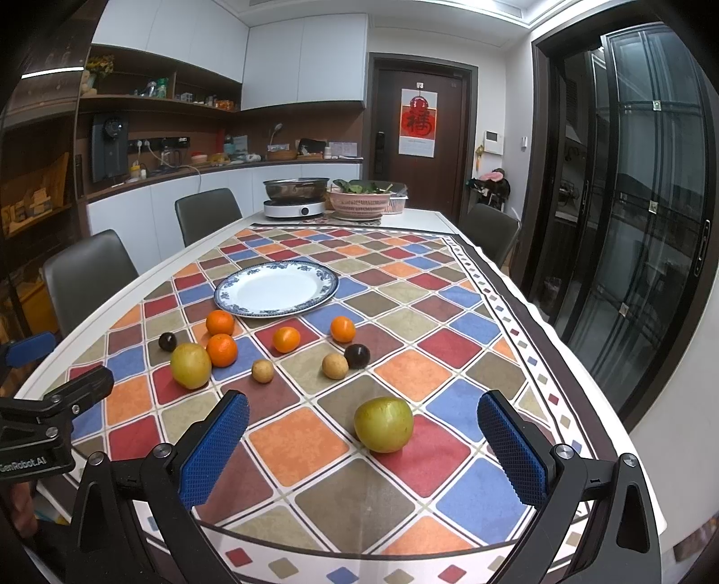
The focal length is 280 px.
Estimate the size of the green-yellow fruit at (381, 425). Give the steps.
True size ≈ 4.8 cm
Endpoints: (353, 425), (414, 425)
Size in the image = 414 − 353 = 61 px
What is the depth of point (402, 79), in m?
1.875
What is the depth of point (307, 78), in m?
1.539
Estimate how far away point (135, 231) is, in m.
0.886
